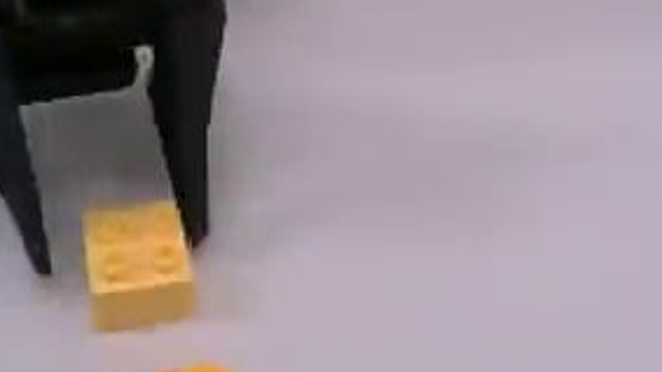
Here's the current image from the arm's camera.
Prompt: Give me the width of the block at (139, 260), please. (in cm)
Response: 3cm.

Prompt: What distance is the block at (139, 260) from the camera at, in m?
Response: 0.29m.

